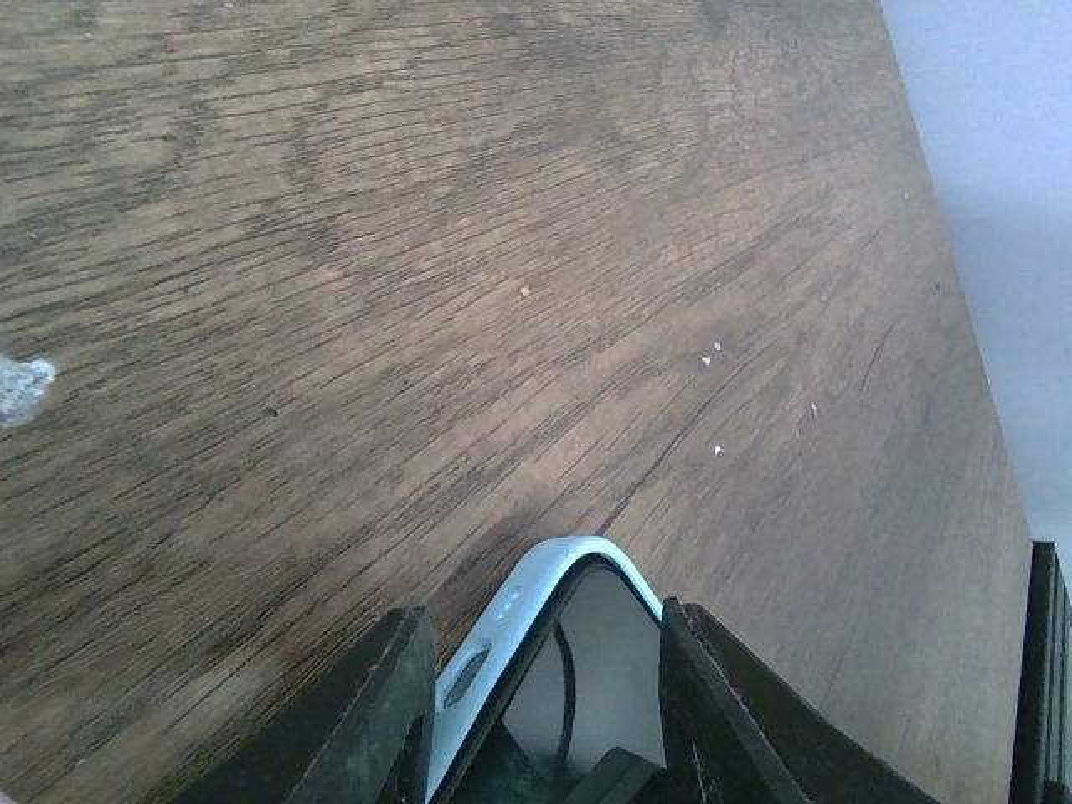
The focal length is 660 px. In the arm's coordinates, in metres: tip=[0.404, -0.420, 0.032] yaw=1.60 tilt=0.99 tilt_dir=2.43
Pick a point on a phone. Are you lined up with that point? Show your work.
Phone: at (548, 687)
Spot straight below the gripper: (465, 637)
Error right in the image ≈ 0.016 m
Error up in the image ≈ -0.009 m
Image right, in the arm's axes = (cos(yaw), sin(yaw)) = (cos(1.60), sin(1.60)) = (-0.029, 1.000)
Image up, in the arm's axes = (-sin(yaw), cos(yaw)) = (-1.000, -0.029)
Move = error right × image right + error up × image up = 0.016 × (-0.029, 1.000) + (-0.009) × (-1.000, -0.029) = (0.009, 0.016) m
Target = tip + move = (0.404, -0.420) + (0.009, 0.016) = (0.413, -0.404) m
Length of the move = √(0.009² + 0.016²) = 0.018 m
Lined up (within 0.02 m)? 0.018 < 0.02, so yes
